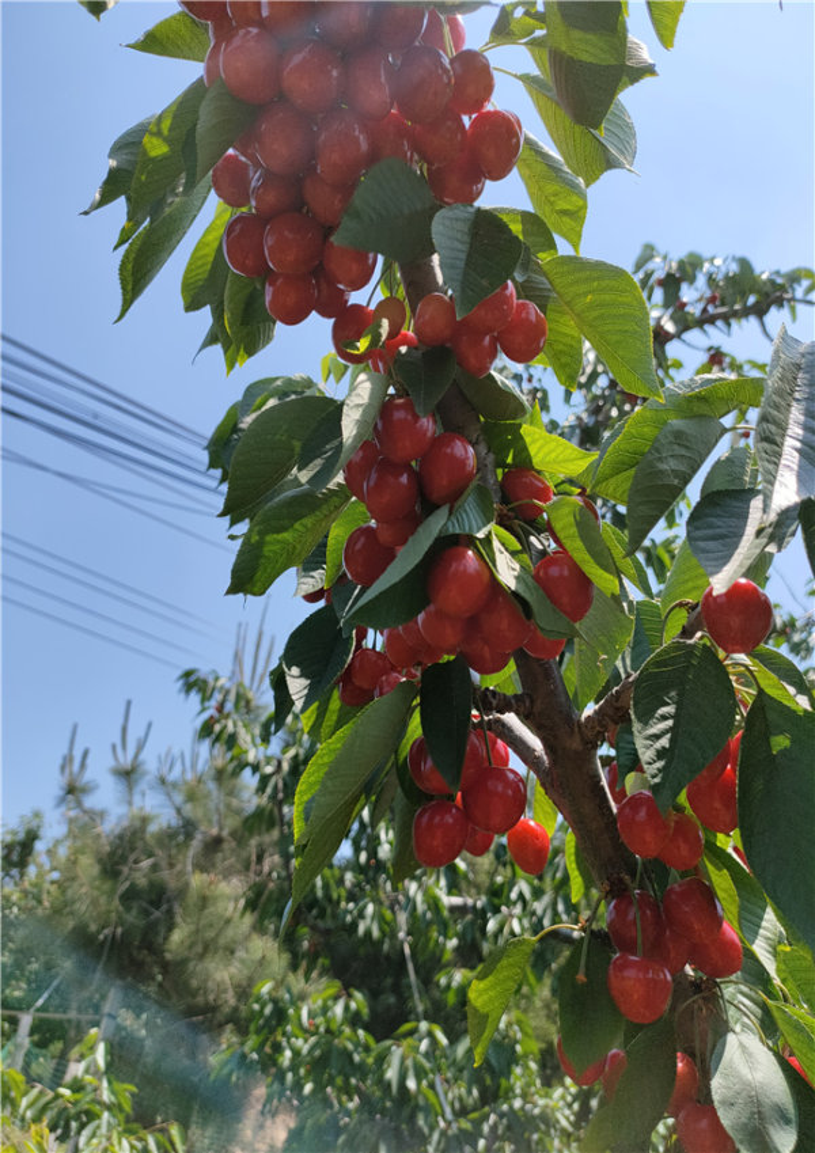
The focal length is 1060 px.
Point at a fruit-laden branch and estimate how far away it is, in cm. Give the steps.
Pixel: (542, 678)
Edge pixels: (412, 265), (607, 884)
Apparent span = √((607 - 412)² + (884 - 265)²) = 649 px
Actual span ≈ 23.5 cm
Depth = focal length × actual span / apparent span = 1060 × 23.5 / 649 = 38.4 cm
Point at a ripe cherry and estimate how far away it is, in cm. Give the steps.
Pixel: (565, 584)
Edge pixels: (546, 557), (584, 615)
Apparent span = √((584 - 546)² + (615 - 557)²) = 69 px
Actual span ≈ 2.3 cm
Depth = focal length × actual span / apparent span = 1060 × 2.3 / 69 = 35.3 cm
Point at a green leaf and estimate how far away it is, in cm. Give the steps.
Pixel: (681, 715)
Edge pixels: (664, 810), (693, 641)
Apparent span = √((693 - 664)² + (810 - 641)²) = 171 px
Actual span ≈ 5.2 cm
Depth = focal length × actual span / apparent span = 1060 × 5.2 / 171 = 32.2 cm
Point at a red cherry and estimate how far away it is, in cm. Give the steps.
Pixel: (423, 83)
Edge pixels: (419, 122), (427, 44)
Apparent span = √((427 - 419)² + (122 - 44)²) = 78 px
Actual span ≈ 2.6 cm
Depth = focal length × actual span / apparent span = 1060 × 2.6 / 78 = 35.3 cm
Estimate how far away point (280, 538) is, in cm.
38.1
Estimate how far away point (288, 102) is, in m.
0.350
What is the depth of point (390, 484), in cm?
34.2
